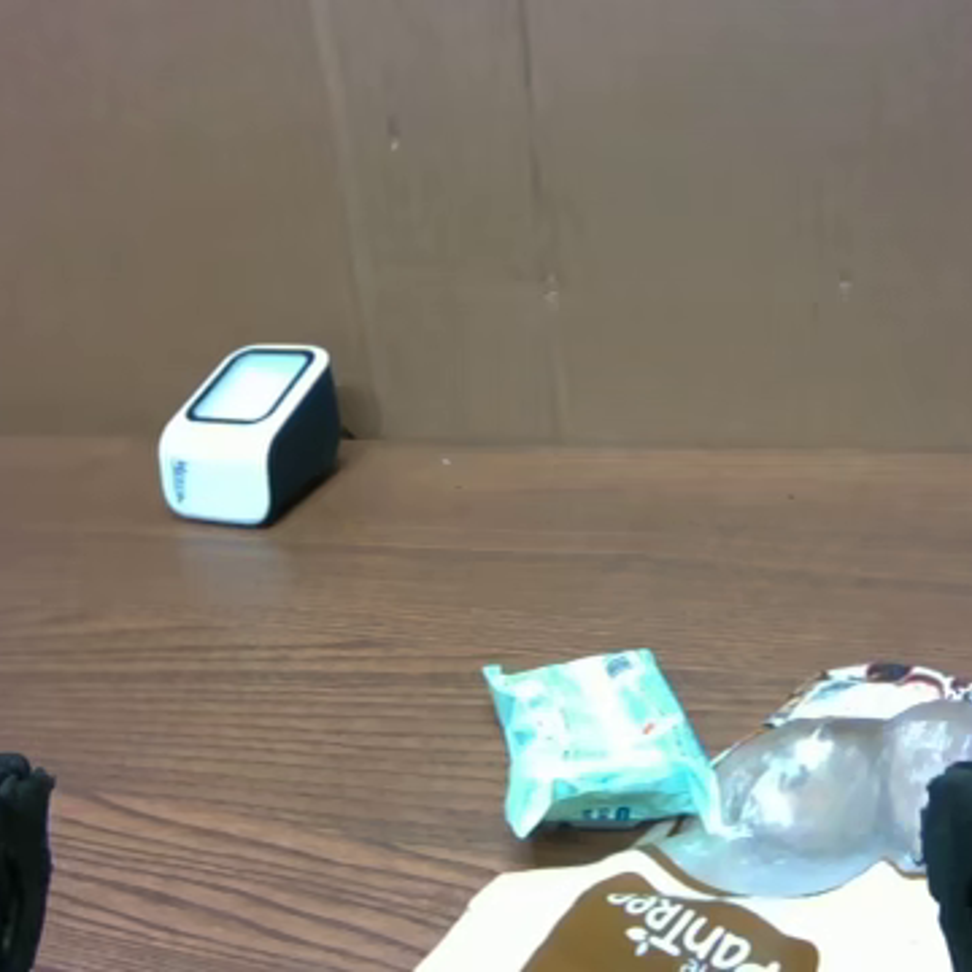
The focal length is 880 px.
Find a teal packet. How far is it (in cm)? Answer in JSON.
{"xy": [608, 760], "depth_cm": 30.2}
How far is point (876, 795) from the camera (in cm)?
28.5
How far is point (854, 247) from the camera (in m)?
0.55
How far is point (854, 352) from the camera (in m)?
0.58
